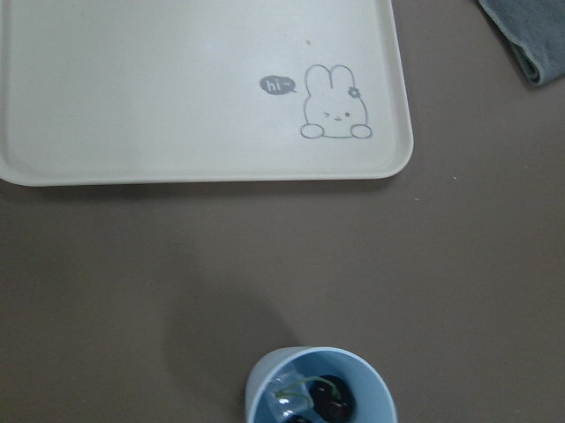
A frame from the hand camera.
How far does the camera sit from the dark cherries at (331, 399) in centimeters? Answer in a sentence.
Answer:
From where the picture was taken, the dark cherries at (331, 399) are about 25.2 cm away.
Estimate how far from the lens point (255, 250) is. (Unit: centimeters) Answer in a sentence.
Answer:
From the viewpoint of this photo, point (255, 250) is 29.5 cm away.
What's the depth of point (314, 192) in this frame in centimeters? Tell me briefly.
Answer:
The range from the camera to point (314, 192) is 31.4 cm.
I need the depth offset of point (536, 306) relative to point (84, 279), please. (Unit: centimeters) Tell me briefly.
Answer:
Depth-wise, point (536, 306) exceeds point (84, 279) by 7.1 cm.
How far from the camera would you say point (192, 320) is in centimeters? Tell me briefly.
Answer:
Point (192, 320) appears at a camera distance of 27.6 cm.
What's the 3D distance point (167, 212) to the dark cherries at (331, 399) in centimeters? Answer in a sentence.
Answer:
In the real scene, point (167, 212) and the dark cherries at (331, 399) are separated by 16.3 cm, point to point.
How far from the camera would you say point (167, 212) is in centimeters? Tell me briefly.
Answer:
In camera coordinates, point (167, 212) has a depth of 28.6 cm.
